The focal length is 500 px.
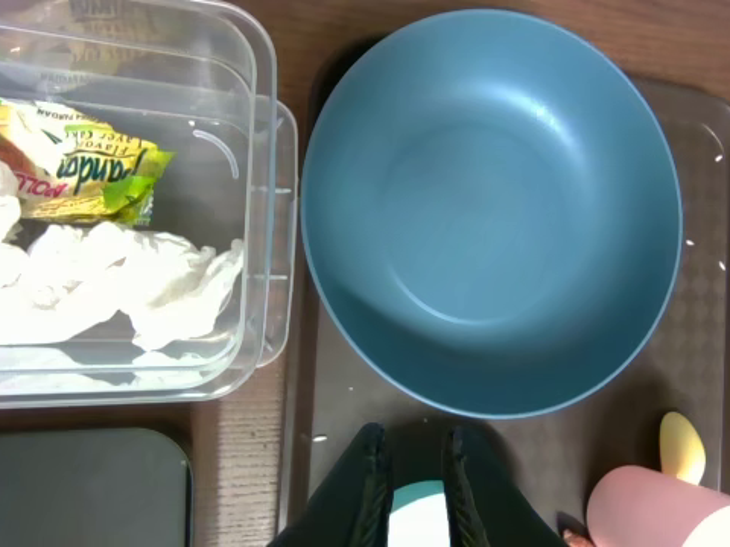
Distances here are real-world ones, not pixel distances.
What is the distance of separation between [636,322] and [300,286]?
0.180 m

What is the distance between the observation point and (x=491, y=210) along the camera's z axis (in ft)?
0.934

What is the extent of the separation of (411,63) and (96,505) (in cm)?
26.7

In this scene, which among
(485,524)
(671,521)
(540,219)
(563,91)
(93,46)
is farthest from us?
(540,219)

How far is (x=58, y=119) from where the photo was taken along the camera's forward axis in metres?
0.238

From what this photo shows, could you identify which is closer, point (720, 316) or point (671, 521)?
point (671, 521)

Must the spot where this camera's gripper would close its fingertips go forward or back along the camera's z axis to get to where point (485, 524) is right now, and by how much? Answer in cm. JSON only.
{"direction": "back", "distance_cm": 3.6}

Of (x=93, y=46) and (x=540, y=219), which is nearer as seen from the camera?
(x=93, y=46)

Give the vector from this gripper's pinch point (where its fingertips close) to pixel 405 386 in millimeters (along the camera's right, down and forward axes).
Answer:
(10, 17, 127)

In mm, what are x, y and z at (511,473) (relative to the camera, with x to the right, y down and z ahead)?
(87, 118, 284)

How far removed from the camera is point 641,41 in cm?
31.1

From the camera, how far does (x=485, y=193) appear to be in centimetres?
28.4

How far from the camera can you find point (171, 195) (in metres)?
0.257

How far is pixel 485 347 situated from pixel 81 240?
205 mm

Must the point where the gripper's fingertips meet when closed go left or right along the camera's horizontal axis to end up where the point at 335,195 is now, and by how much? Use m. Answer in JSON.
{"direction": "left", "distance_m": 0.023}

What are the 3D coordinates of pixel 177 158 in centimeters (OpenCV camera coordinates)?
(-9.3, -5.7, 25.7)

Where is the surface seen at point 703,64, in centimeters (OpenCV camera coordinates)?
(23.4, -14.5, 31.8)

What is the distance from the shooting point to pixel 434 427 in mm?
277

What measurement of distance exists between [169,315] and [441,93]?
180 mm

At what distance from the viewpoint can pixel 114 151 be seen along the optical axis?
0.763ft

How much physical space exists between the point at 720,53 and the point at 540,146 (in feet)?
0.547

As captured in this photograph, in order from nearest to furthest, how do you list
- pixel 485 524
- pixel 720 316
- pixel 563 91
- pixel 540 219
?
pixel 485 524 → pixel 563 91 → pixel 540 219 → pixel 720 316

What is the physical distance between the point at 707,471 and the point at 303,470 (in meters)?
0.265

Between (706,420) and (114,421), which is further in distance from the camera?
(706,420)

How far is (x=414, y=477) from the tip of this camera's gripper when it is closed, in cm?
19.7

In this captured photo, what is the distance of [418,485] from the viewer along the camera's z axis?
0.264 metres

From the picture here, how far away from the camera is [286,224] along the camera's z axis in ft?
0.864
